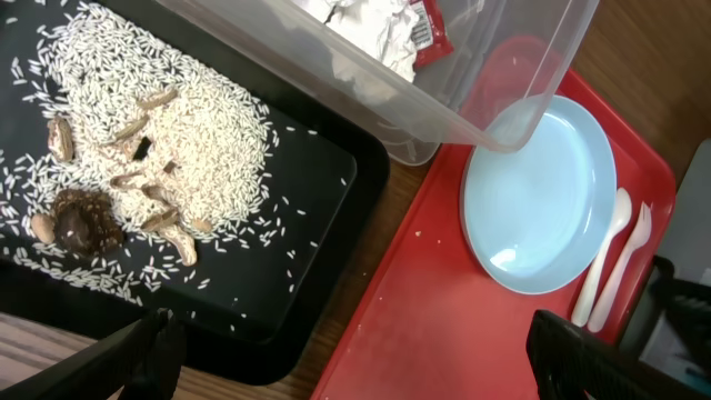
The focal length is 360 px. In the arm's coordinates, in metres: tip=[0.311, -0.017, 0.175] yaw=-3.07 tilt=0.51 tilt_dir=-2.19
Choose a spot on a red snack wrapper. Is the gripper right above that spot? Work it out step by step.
Red snack wrapper: pixel (430, 39)
Spot straight below the gripper: (271, 229)
Offset right in the picture: about 0.121 m
Offset up in the picture: about 0.149 m
Picture right, in the arm's axes = (cos(yaw), sin(yaw)) = (cos(-3.07), sin(-3.07)) = (-0.997, -0.072)
Picture up, in the arm's axes = (-sin(yaw), cos(yaw)) = (0.072, -0.997)
Move = offset right * picture right + offset up * picture up = 0.121 * (-0.997, -0.072) + 0.149 * (0.072, -0.997) = (-0.110, -0.157) m
Target = tip + move = (0.311, -0.017) + (-0.110, -0.157) = (0.201, -0.174) m
Distance to move = sqrt((-0.110)^2 + (-0.157)^2) = 0.192 m
Lined up (within 0.02 m)? 0.192 >= 0.02, so no
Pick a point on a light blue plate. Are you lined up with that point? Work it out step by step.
Light blue plate: pixel (539, 189)
Spot straight below the gripper: (271, 229)
Offset right in the picture: about 0.256 m
Offset up in the picture: about 0.030 m
Picture right, in the arm's axes = (cos(yaw), sin(yaw)) = (cos(-3.07), sin(-3.07)) = (-0.997, -0.072)
Picture up, in the arm's axes = (-sin(yaw), cos(yaw)) = (0.072, -0.997)
Move = offset right * picture right + offset up * picture up = 0.256 * (-0.997, -0.072) + 0.030 * (0.072, -0.997) = (-0.253, -0.048) m
Target = tip + move = (0.311, -0.017) + (-0.253, -0.048) = (0.058, -0.065) m
Distance to move = sqrt((-0.253)^2 + (-0.048)^2) = 0.258 m
Lined up (within 0.02 m)? 0.258 >= 0.02, so no
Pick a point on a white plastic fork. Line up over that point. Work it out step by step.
White plastic fork: pixel (642, 228)
Spot straight below the gripper: (271, 229)
Offset right in the picture: about 0.405 m
Offset up in the picture: about -0.014 m
Picture right, in the arm's axes = (cos(yaw), sin(yaw)) = (cos(-3.07), sin(-3.07)) = (-0.997, -0.072)
Picture up, in the arm's axes = (-sin(yaw), cos(yaw)) = (0.072, -0.997)
Move = offset right * picture right + offset up * picture up = 0.405 * (-0.997, -0.072) + (-0.014) * (0.072, -0.997) = (-0.405, -0.015) m
Target = tip + move = (0.311, -0.017) + (-0.405, -0.015) = (-0.094, -0.032) m
Distance to move = sqrt((-0.405)^2 + (-0.015)^2) = 0.405 m
Lined up already (within 0.02 m)? 0.405 >= 0.02, so no
